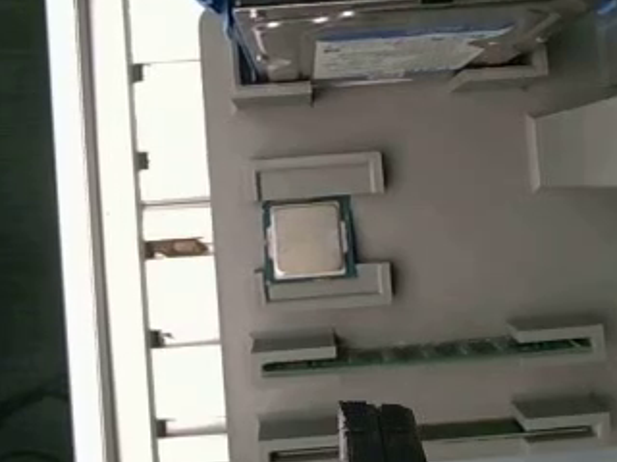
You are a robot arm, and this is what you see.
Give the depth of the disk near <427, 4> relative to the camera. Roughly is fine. 7 inches
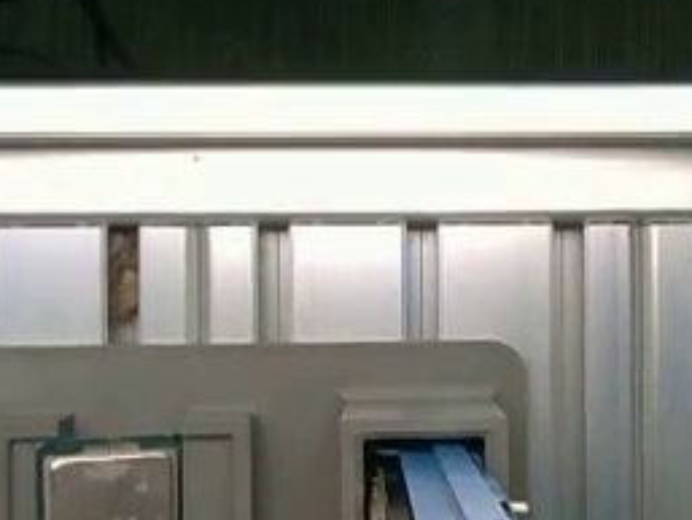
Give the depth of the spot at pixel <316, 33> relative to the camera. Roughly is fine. 44 inches
